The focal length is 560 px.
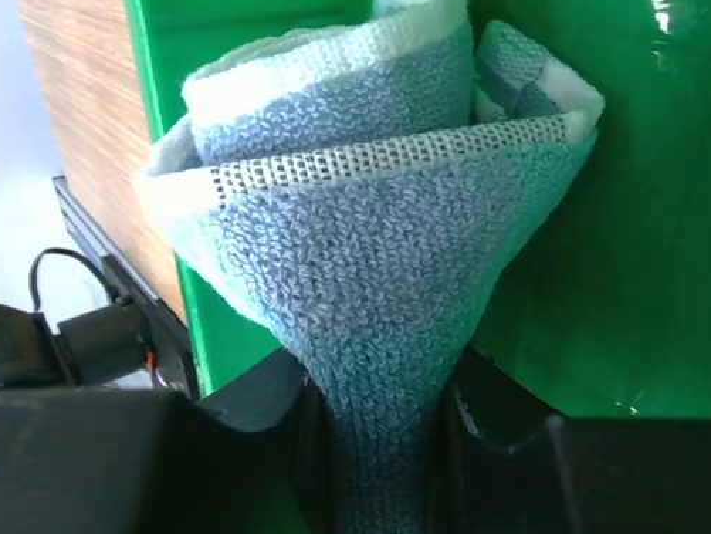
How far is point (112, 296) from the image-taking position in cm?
54.4

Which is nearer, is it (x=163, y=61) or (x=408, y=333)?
(x=408, y=333)

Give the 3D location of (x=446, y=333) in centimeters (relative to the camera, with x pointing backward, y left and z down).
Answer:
(-8.4, -1.4, 1.0)

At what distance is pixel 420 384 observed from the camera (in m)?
0.088

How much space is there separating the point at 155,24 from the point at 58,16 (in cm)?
38.3

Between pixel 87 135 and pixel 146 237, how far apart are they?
0.127 metres

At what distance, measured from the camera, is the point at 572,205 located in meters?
0.118

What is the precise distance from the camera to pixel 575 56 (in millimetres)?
106

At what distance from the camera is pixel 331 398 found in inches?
3.41

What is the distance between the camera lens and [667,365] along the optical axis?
11.2cm

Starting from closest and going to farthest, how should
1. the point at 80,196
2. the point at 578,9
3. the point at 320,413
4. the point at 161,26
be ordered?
the point at 320,413
the point at 578,9
the point at 161,26
the point at 80,196

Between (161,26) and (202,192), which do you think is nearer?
(202,192)

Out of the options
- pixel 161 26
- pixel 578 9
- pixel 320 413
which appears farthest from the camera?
pixel 161 26

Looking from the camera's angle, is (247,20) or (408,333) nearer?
(408,333)

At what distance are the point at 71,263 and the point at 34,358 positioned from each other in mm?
374

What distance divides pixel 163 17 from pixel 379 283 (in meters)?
0.085

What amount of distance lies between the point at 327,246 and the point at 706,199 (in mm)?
69

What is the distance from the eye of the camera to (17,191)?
27.19 inches

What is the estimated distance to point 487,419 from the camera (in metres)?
0.074

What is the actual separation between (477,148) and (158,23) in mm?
84

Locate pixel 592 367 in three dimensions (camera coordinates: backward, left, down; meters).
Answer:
(-0.128, -0.056, 0.024)

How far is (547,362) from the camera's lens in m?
0.139

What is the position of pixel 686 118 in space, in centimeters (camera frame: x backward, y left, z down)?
(-9.3, -5.8, -2.6)
